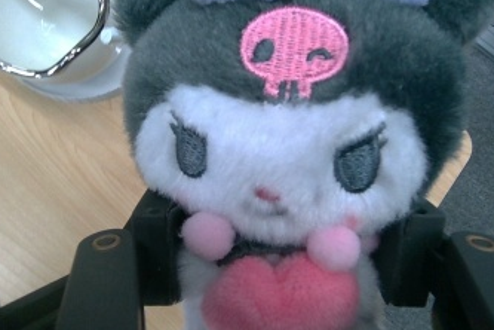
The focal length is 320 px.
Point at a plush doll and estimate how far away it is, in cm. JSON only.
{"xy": [294, 85], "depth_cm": 6.2}
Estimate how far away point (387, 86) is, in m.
0.062
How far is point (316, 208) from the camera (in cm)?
6.8
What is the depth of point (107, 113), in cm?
31.7
